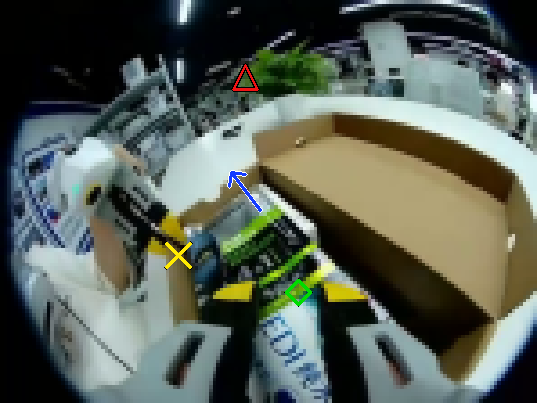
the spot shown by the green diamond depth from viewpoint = 11.4 centimetres.
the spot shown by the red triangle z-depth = 55.6 centimetres.
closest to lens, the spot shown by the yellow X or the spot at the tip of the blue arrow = The spot shown by the yellow X.
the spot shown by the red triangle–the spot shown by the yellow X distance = 68.3 centimetres.
